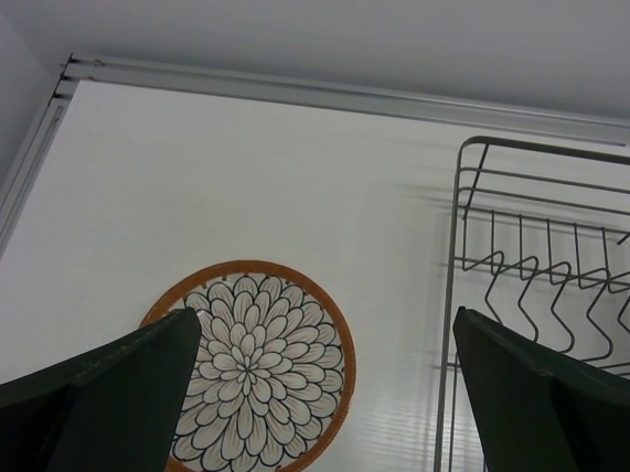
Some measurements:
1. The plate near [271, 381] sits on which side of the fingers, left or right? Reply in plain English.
Should be left.
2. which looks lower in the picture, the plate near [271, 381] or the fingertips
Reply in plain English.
The plate near [271, 381] is lower in the picture.
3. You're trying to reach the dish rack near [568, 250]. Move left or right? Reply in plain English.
Right.
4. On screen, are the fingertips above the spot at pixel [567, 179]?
No.
